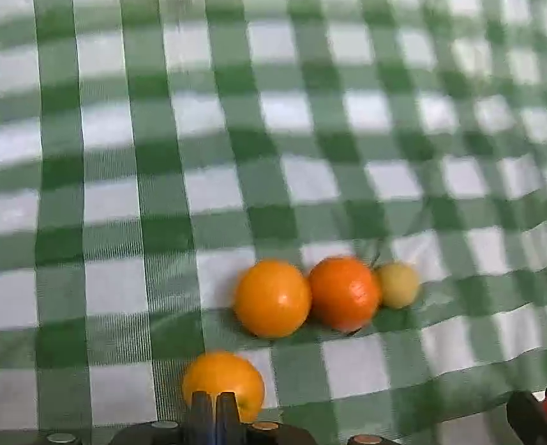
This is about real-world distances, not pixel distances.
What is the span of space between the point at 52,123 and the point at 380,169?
0.720ft

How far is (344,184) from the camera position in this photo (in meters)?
0.30

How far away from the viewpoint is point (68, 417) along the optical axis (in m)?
0.20

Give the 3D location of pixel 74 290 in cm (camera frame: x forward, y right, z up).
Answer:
(23.3, -10.5, -3.4)

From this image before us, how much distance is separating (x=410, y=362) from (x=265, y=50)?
22.8cm

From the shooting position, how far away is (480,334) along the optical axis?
0.26 m

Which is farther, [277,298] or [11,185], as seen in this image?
[11,185]

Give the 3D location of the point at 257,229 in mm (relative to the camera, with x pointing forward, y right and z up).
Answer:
(269, -9, -4)

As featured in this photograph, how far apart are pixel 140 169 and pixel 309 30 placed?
0.17m

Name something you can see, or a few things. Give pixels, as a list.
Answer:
- orange tomato (223, 382)

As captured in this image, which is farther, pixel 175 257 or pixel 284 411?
pixel 175 257

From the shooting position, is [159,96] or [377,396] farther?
[159,96]

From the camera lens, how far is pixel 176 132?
0.30m

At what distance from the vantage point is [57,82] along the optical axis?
294mm

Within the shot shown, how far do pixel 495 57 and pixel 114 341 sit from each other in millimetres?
380

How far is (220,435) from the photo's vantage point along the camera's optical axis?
105mm

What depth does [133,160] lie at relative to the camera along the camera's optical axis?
0.28m

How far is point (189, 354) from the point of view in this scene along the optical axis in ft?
0.75
